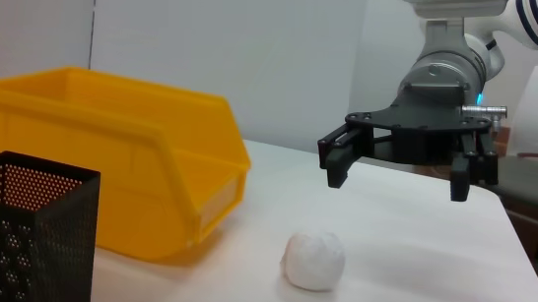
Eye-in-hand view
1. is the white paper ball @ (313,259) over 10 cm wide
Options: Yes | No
No
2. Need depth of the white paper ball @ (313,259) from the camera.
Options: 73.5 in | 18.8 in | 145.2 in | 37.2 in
18.8 in
